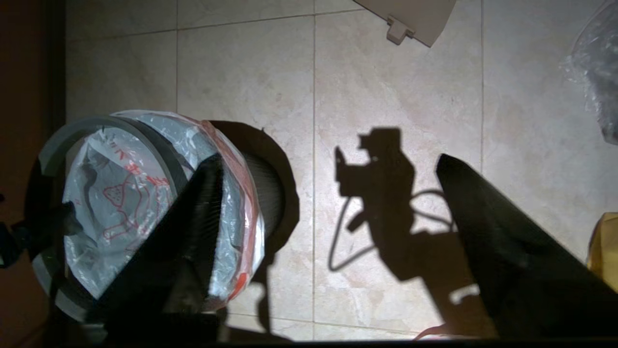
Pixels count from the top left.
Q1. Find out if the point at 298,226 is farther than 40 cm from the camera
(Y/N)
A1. Y

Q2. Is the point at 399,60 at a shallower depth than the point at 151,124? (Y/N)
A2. N

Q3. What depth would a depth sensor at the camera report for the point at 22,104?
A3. about 69.9 cm

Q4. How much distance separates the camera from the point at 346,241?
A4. about 60.2 cm

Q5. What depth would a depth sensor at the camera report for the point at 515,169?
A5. about 53.5 cm

